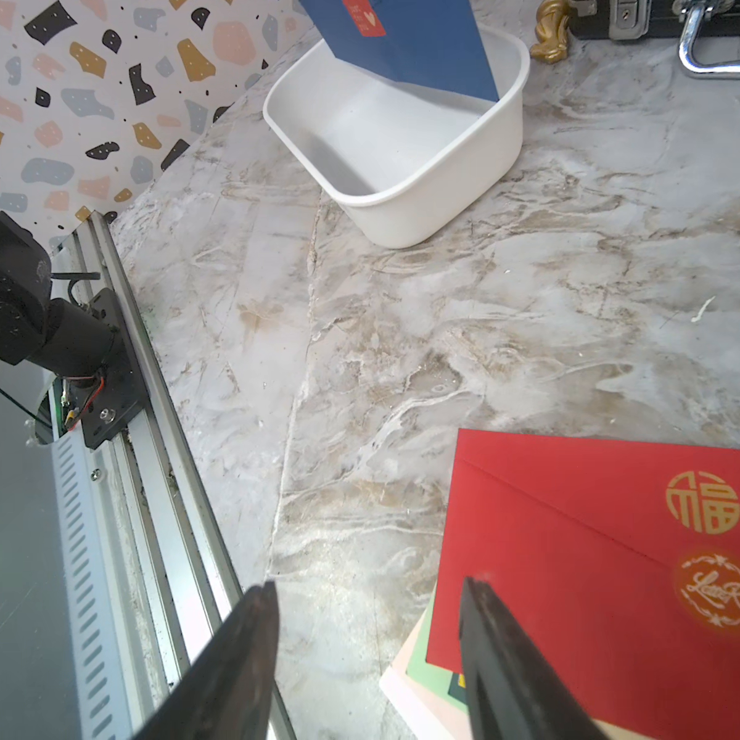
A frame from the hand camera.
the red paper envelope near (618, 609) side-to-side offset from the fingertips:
Right 10.6cm.
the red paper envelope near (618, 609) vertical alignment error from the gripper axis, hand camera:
Down 7.8cm.
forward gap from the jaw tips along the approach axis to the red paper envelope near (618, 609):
5.4cm.
